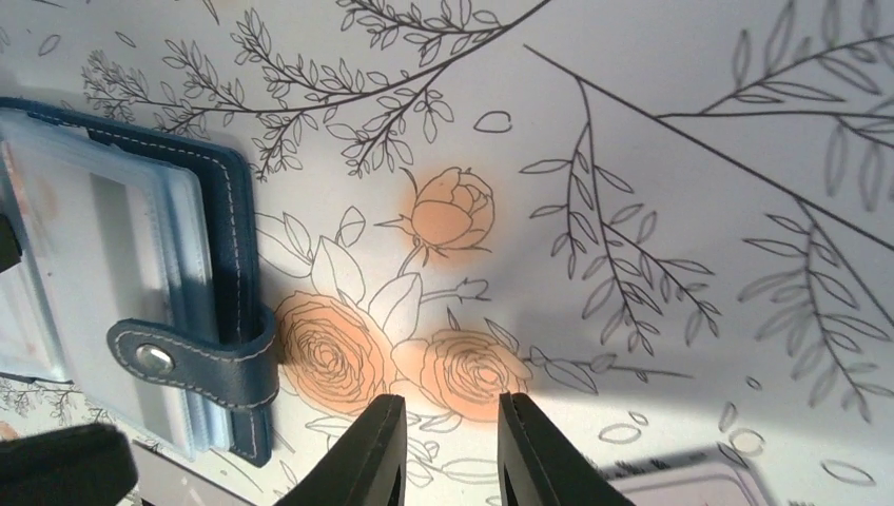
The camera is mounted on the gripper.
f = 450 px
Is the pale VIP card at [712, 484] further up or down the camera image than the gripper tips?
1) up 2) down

2

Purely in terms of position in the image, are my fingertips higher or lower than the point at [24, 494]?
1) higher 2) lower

1

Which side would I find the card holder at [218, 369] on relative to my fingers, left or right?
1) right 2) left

2

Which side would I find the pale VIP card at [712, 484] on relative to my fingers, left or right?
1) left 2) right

2

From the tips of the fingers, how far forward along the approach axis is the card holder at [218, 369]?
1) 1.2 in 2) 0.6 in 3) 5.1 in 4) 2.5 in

2

